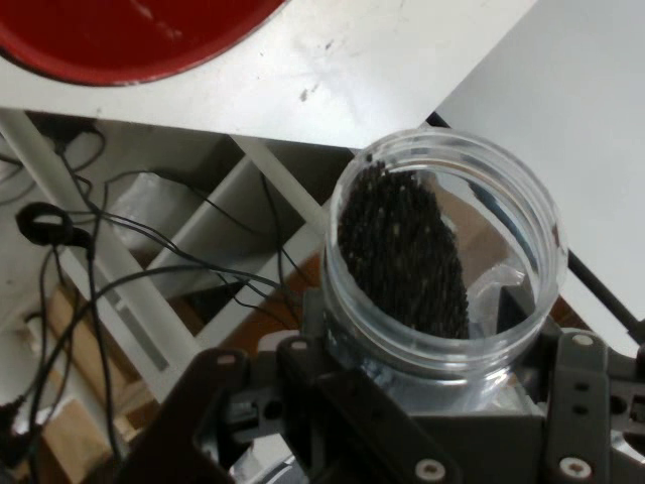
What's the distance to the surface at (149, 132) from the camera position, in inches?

50.2 in.

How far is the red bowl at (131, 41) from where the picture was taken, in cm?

22.7 cm.

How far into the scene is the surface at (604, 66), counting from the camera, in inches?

32.2 in.

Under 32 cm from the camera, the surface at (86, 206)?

No.

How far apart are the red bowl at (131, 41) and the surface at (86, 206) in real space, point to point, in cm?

49.6 cm.

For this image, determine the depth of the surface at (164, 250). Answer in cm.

133.2 cm.

